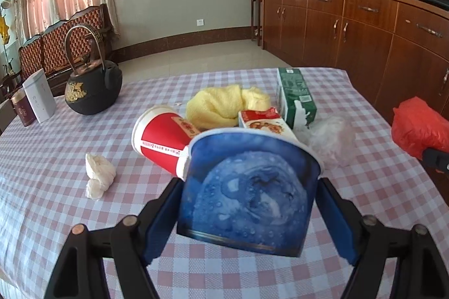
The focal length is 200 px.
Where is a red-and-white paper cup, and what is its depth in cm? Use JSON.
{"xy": [161, 135], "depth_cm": 19.4}
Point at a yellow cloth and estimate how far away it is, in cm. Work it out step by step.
Location: (213, 107)
Edge pixels: (186, 111), (270, 101)
Apparent span = sqrt((270 - 186)^2 + (111 - 101)^2) = 85 px
Real span: about 11.2 cm
Depth = focal length * real span / apparent span = 200 * 11.2 / 85 = 26.4 cm
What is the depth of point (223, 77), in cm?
43.1
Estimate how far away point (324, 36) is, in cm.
119.5
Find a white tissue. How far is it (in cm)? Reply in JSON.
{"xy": [100, 169], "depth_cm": 18.3}
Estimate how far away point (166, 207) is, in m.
0.083
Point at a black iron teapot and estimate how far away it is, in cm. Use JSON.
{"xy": [92, 88], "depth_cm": 28.9}
